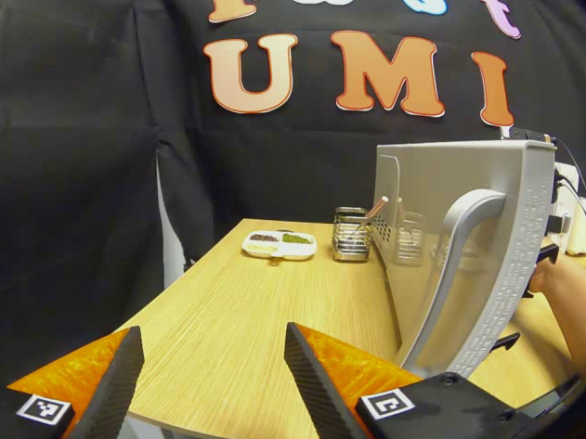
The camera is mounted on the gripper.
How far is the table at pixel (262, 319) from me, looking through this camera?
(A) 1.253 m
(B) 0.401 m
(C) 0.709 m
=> B
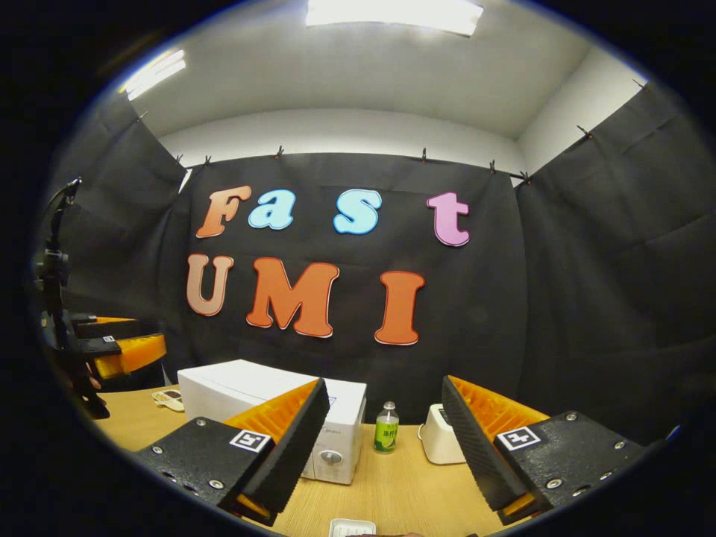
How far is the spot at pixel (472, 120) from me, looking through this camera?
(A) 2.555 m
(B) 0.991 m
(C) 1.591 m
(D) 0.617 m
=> C
